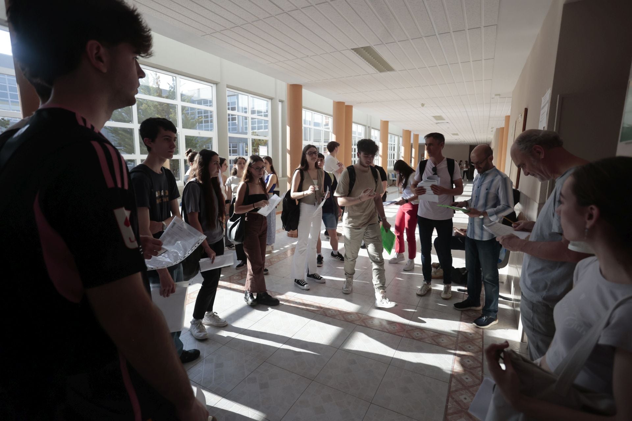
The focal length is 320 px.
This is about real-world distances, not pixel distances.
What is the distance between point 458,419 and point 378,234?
187 centimetres

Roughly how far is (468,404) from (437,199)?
83.1 inches

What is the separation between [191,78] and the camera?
848 centimetres

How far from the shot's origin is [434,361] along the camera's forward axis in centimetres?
258

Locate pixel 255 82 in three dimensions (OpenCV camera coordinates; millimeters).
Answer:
(-1960, -4170, 10422)

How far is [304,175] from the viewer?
13.2 ft

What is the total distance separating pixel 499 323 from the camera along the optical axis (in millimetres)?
3223

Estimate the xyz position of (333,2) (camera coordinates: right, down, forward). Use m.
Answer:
(0.21, -2.38, 3.68)

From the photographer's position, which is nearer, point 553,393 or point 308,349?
point 553,393

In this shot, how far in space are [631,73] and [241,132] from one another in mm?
10134

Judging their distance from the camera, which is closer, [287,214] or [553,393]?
[553,393]

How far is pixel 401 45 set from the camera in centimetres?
504

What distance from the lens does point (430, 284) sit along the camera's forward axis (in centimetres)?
399

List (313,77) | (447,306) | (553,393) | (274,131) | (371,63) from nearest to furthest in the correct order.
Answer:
(553,393) → (447,306) → (371,63) → (313,77) → (274,131)

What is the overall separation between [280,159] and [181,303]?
396 inches

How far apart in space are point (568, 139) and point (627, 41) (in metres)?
0.79

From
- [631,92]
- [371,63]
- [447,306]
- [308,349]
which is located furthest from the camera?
[371,63]

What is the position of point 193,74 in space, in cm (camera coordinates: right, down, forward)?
(-316, -350, 829)

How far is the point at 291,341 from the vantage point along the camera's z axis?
2875 millimetres

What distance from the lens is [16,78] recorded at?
152 inches

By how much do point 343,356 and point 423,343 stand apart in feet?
2.49

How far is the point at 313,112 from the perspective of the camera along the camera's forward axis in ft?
47.7

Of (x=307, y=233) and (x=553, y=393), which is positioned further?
(x=307, y=233)
